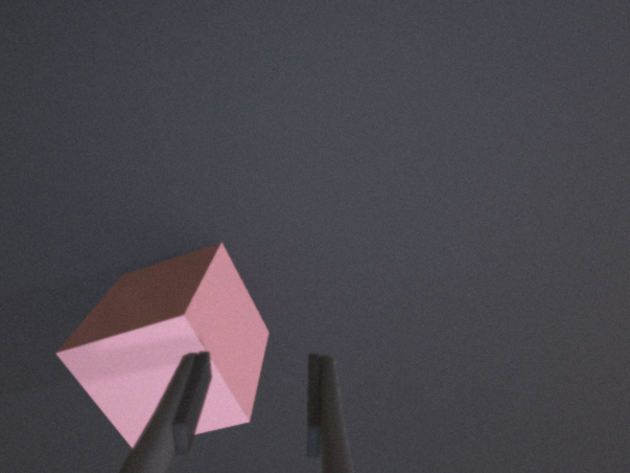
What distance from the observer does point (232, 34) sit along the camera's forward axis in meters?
0.12

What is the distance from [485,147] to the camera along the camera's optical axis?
126mm

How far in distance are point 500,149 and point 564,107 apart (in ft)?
0.06

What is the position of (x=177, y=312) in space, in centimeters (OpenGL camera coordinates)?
(-3.6, -2.0, -11.1)

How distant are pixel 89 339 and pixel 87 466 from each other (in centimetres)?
12.5

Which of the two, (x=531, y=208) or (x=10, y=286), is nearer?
(x=531, y=208)

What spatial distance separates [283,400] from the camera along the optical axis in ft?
0.57

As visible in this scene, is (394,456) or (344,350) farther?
(394,456)

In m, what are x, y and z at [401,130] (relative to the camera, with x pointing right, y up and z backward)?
(0.025, 0.031, -0.124)

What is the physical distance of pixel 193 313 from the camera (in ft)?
0.37

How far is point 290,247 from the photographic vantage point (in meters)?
0.14

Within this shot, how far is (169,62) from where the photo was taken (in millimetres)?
119

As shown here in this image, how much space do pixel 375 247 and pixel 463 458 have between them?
0.363ft

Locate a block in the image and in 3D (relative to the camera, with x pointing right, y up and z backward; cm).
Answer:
(166, 329), at (-3.8, -2.4, -11.0)

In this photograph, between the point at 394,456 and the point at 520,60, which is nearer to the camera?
the point at 520,60

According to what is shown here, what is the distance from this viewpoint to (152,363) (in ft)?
0.38

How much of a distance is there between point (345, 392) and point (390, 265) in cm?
6.1

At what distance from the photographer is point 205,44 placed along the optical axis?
4.58 inches
